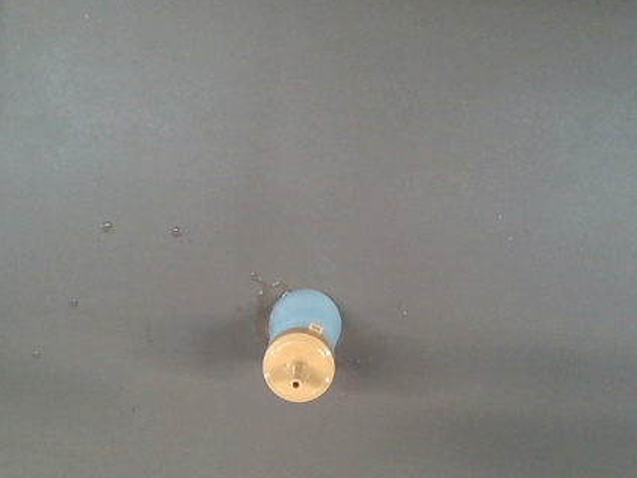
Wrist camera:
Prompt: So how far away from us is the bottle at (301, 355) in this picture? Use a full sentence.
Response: Relative to the camera, the bottle at (301, 355) sits at a depth of 16.6 inches.

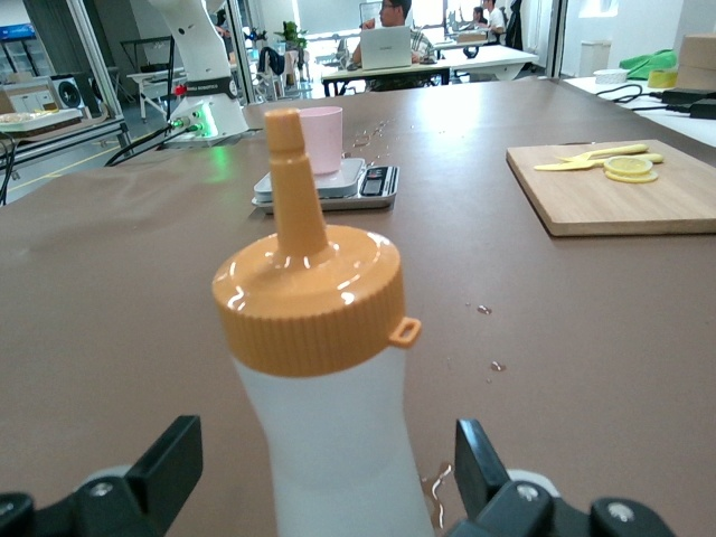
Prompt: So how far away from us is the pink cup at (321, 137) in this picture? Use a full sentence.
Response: Relative to the camera, the pink cup at (321, 137) sits at a depth of 23.2 inches.

